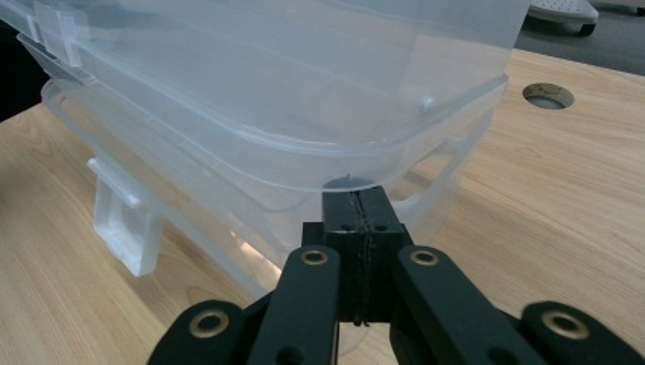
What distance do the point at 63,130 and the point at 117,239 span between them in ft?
0.936

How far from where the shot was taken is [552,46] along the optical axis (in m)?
1.466

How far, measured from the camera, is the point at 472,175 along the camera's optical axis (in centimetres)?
29.8

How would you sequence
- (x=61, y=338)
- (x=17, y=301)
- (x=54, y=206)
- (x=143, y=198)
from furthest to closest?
(x=54, y=206)
(x=17, y=301)
(x=61, y=338)
(x=143, y=198)

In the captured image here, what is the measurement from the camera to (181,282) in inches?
10.15

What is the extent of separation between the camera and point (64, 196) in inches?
13.16

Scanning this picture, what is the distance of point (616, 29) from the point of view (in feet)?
4.897

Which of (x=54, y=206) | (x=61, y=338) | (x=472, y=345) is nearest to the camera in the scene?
(x=472, y=345)

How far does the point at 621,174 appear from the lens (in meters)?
0.282

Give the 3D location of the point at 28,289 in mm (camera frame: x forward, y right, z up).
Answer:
(267, -239, -88)

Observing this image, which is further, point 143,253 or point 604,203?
point 604,203

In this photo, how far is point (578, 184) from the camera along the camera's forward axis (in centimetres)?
28.0

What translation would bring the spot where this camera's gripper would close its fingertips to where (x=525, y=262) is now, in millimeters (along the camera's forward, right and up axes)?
(128, 140, -52)

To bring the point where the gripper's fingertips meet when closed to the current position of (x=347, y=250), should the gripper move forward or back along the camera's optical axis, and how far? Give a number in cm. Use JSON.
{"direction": "back", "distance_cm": 3.1}

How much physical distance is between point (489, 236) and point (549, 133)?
5.79 inches

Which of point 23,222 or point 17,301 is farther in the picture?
point 23,222

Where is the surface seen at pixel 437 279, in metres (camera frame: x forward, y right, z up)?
(0.063, 0.022, -0.019)

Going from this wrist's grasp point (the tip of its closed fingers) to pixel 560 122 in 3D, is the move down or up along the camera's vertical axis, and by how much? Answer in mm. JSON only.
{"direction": "up", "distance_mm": 67}

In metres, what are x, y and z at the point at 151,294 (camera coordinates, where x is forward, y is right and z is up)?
(0.253, -0.131, -0.087)

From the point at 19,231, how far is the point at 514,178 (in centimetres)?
45.9

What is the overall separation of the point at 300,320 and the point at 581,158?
34.5 centimetres

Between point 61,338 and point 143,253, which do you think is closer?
point 143,253

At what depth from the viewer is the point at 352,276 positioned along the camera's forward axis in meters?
0.081

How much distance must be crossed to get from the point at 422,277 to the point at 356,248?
0.066 feet

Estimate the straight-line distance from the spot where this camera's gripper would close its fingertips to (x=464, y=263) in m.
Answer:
0.172

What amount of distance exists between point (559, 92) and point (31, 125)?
64.6 centimetres

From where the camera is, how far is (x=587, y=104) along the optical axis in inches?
13.63
